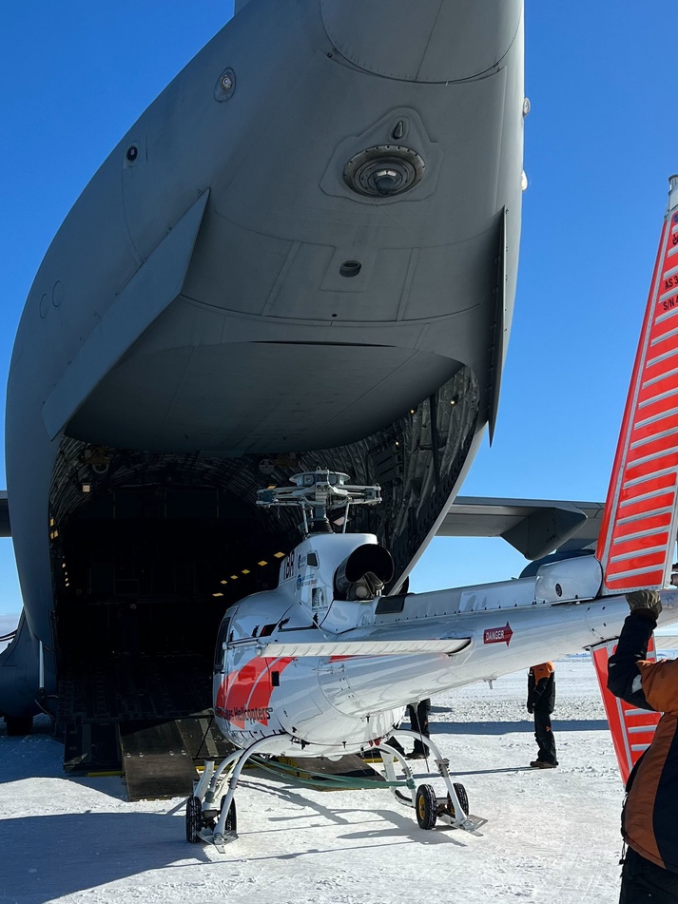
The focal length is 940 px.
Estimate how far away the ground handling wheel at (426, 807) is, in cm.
745.3
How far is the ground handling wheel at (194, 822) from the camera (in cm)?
713.3
